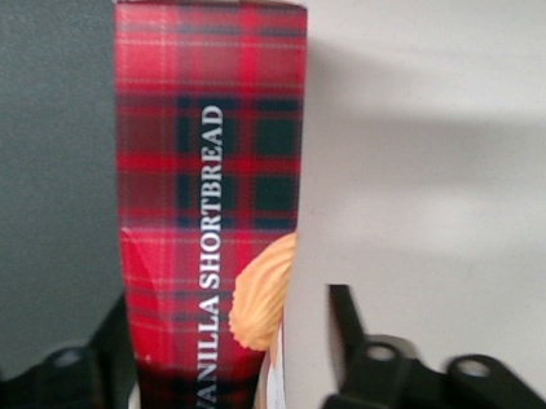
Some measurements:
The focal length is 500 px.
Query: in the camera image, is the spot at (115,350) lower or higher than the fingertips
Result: lower
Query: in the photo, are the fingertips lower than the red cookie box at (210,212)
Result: yes
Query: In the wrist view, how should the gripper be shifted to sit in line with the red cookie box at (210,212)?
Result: left by 0 inches, then up by 2 inches
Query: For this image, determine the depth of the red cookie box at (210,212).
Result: 4 inches
